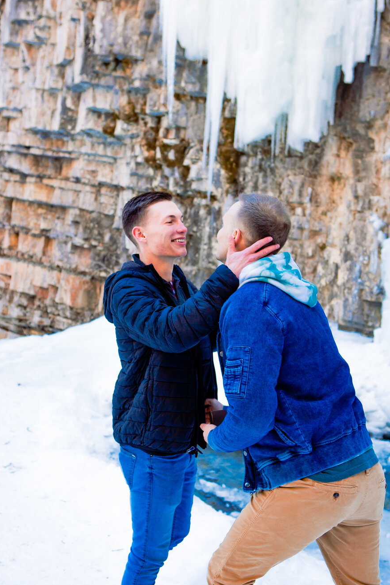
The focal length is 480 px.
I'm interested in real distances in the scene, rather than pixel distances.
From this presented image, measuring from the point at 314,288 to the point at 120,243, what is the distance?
9.35 m

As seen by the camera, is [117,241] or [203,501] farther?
[117,241]

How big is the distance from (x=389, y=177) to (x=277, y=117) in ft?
6.56

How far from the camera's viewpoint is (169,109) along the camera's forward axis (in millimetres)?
9008

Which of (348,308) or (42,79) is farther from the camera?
(42,79)

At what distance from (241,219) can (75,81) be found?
29.8 ft

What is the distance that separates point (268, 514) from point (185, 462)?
50 centimetres

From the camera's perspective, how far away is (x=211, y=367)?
2011mm

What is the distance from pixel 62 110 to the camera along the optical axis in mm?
9921

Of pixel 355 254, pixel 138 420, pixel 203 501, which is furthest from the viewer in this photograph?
pixel 355 254

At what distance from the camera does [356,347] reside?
647 centimetres

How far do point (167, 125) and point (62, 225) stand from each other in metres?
3.72

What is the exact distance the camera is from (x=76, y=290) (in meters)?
11.2

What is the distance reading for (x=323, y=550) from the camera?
5.56ft

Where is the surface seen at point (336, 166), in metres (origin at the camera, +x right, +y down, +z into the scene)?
(2.42, -2.15, 8.28)

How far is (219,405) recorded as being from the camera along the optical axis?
1.90m

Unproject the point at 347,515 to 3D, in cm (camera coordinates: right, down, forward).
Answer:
(46, 68, 149)

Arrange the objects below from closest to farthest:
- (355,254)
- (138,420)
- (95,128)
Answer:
1. (138,420)
2. (355,254)
3. (95,128)

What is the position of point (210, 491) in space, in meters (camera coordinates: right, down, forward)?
(0.11, 1.45, 3.53)

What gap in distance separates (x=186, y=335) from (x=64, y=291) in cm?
1022

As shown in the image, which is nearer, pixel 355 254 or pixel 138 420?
pixel 138 420

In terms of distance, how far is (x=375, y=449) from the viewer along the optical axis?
14.5ft

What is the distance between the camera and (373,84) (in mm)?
7370
